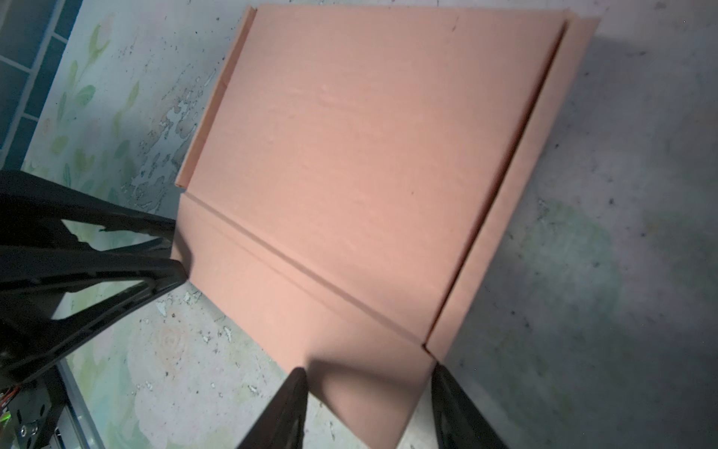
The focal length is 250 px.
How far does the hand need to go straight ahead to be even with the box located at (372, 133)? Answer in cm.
around 3.8 cm
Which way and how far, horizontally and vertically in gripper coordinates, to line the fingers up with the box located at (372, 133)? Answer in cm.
0.4 cm right, then 7.7 cm up
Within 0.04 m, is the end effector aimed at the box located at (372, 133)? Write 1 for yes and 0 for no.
0
